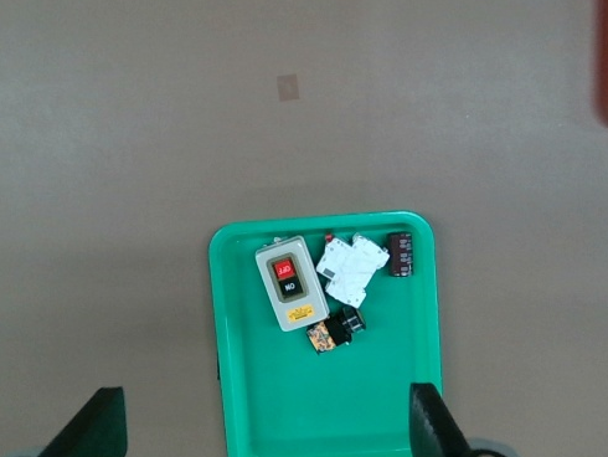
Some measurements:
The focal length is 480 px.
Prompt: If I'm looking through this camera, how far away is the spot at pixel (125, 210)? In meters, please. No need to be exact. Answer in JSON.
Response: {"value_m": 0.59}

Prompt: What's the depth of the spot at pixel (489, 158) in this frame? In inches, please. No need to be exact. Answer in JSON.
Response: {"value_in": 22}

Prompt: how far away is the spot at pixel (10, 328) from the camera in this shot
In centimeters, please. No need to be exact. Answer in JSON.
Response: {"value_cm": 61}

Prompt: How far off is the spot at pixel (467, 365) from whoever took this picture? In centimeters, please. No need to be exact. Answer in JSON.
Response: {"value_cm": 60}

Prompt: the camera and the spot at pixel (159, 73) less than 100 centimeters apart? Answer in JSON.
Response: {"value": true}

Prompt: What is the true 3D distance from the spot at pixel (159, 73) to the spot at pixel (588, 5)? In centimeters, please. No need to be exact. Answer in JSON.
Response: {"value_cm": 51}

